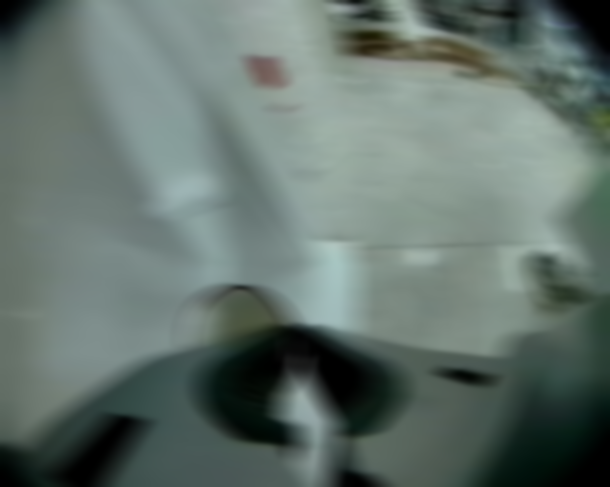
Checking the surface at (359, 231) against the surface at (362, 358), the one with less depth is the surface at (362, 358).
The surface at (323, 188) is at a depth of 13.1 in.
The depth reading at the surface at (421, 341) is 7.3 in.
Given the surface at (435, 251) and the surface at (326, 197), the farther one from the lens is the surface at (326, 197).
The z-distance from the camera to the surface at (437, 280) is 8.3 in.
